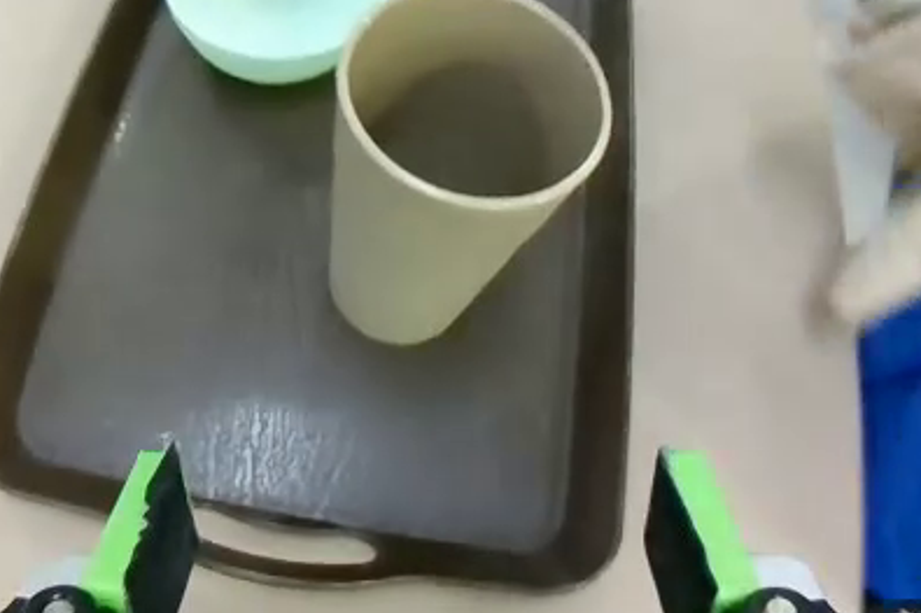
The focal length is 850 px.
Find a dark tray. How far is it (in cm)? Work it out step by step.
Location: (162, 311)
Edge pixels: (25, 212), (631, 230)
Size in the image = √((631 − 25)² + (230 − 212)²) = 606 px
Actual size ≈ 29.1 cm
Depth = focal length × actual size / size in the image = 850 × 29.1 / 606 = 40.8 cm
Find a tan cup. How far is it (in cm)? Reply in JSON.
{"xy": [474, 101], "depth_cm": 32.8}
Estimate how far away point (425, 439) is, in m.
0.37
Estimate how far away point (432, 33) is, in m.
0.29
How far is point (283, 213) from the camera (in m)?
0.41
